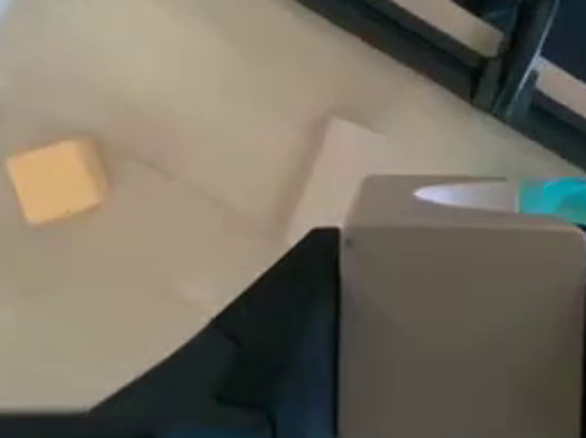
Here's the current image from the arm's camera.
1. how wide would u say the orange block at x=60, y=182 is
Answer in a sentence.
The orange block at x=60, y=182 measures 36 millimeters across.
2. Estimate the distance between the camera and the orange block at x=60, y=182. Answer in a sentence.
The depth of the orange block at x=60, y=182 is 313 millimeters.
